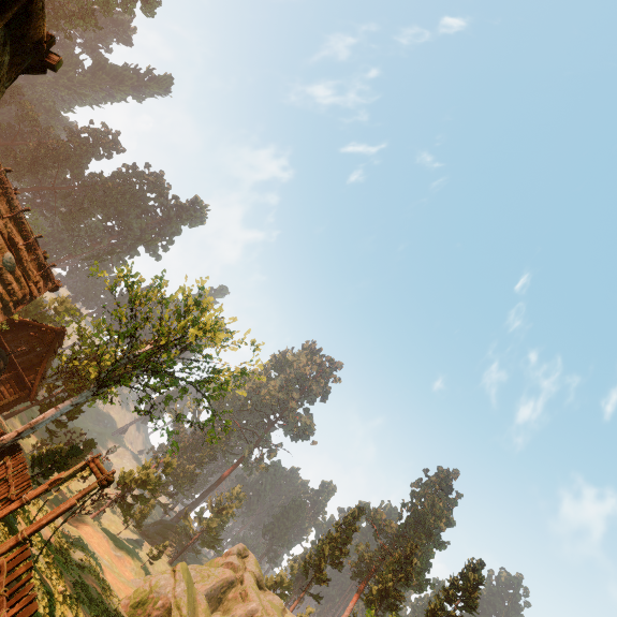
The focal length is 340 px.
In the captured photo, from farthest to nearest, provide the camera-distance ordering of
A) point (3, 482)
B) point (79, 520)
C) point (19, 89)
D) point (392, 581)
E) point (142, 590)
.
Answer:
1. point (19, 89)
2. point (392, 581)
3. point (79, 520)
4. point (142, 590)
5. point (3, 482)

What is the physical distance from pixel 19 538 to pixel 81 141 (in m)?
79.0

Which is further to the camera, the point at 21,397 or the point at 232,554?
the point at 232,554

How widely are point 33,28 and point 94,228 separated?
84076mm

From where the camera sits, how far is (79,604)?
16559 mm

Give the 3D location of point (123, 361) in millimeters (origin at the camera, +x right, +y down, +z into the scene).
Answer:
(-12288, 3496, 22349)

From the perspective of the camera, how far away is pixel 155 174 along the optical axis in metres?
79.2

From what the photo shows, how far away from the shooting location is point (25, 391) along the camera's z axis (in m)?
28.5

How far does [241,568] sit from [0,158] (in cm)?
7496

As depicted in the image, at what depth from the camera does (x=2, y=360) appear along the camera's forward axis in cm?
1969

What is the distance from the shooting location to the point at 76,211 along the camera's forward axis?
224ft

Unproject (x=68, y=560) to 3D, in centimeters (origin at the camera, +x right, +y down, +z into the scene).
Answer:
(-1772, 1854, 2454)

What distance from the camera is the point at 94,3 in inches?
2090

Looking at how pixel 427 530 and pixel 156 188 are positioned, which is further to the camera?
pixel 156 188

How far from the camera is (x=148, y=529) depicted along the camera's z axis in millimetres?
64808

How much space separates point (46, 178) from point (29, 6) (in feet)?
269

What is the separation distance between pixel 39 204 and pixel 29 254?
6715 cm

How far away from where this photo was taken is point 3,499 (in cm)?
1473

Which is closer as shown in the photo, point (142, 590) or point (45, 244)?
point (142, 590)

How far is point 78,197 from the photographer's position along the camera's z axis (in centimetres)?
6993

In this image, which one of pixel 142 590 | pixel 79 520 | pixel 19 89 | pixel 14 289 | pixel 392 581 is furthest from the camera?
pixel 19 89

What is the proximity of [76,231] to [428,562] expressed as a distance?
317 ft

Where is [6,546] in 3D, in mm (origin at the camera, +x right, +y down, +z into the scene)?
(-9270, 7307, 10190)
